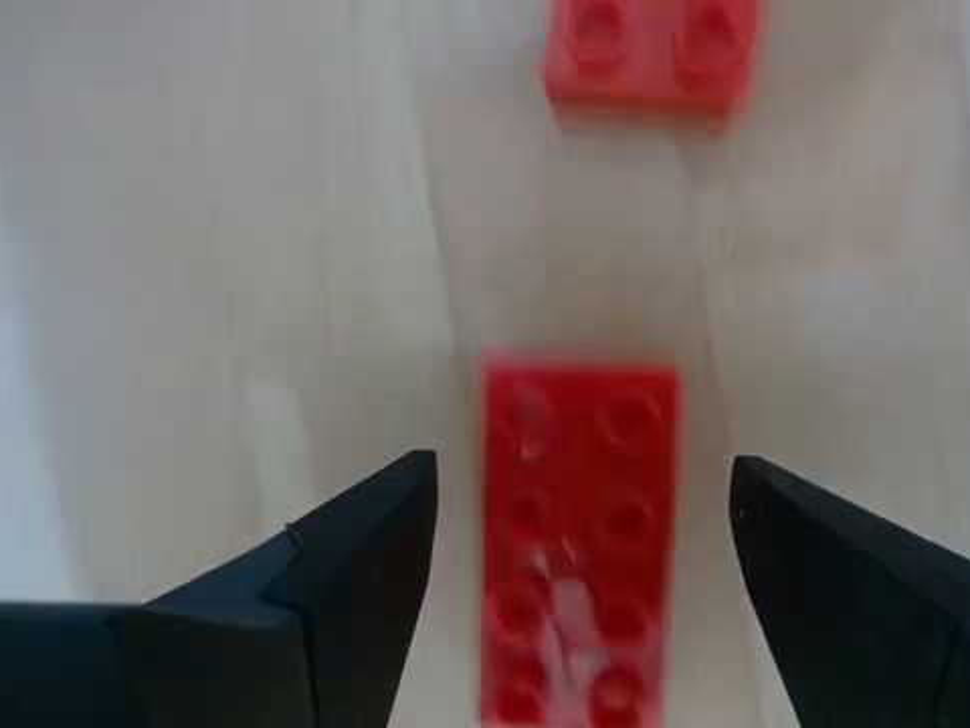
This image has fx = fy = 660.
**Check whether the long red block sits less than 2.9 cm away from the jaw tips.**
Yes

